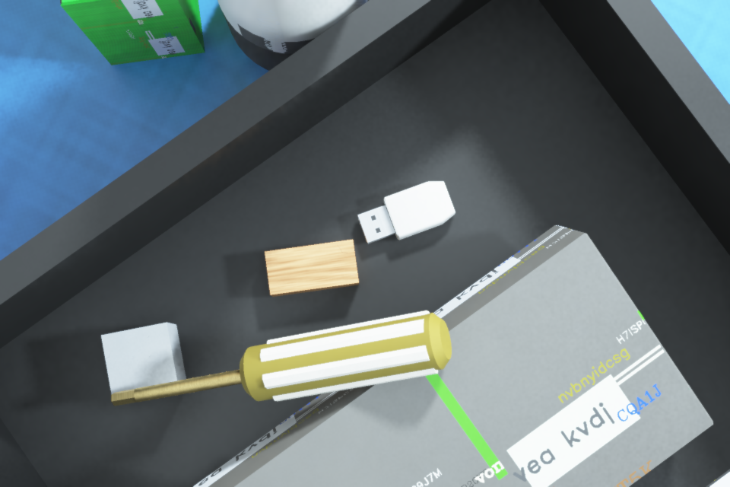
Distance of the block at (312,268) from the lens (centimetres)?
~51.7 cm
Distance of the USB stick at (408,212) from the lens (centimetres)?
~52.3 cm
Distance of the screwdriver at (325,361) from the lens (centimetres)?
~46.3 cm
Distance of the cube at (143,357) from the lens (centimetres)?
~50.3 cm
